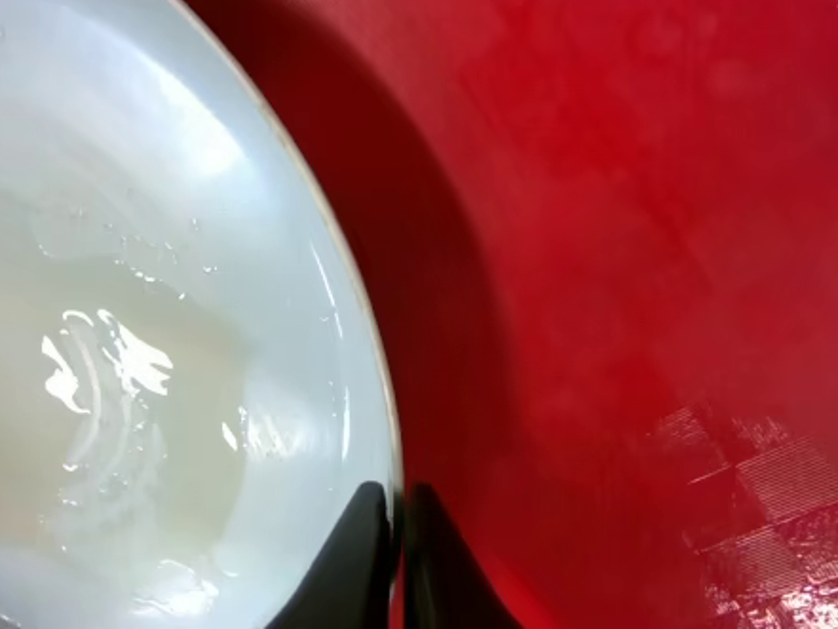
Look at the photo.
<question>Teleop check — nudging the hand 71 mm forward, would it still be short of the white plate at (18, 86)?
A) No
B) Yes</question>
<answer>A</answer>
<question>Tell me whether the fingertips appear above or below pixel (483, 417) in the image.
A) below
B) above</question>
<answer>A</answer>
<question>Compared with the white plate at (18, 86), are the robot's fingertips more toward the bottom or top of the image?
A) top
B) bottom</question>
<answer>B</answer>
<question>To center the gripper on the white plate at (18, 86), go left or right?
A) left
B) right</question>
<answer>A</answer>
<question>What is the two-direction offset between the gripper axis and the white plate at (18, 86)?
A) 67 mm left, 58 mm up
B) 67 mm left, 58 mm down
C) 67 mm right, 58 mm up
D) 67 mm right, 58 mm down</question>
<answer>A</answer>
